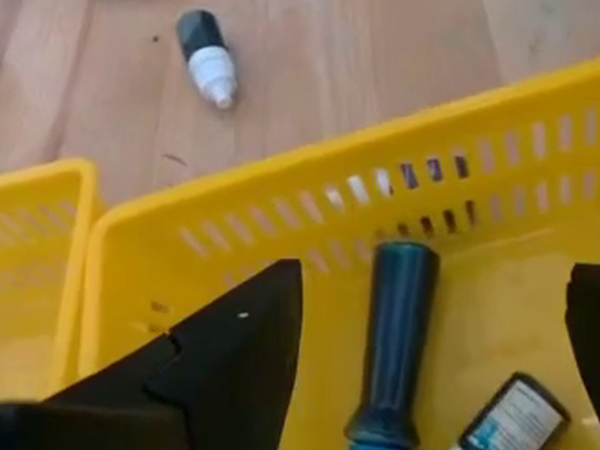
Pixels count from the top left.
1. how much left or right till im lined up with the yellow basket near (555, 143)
It's 37 mm to the right.
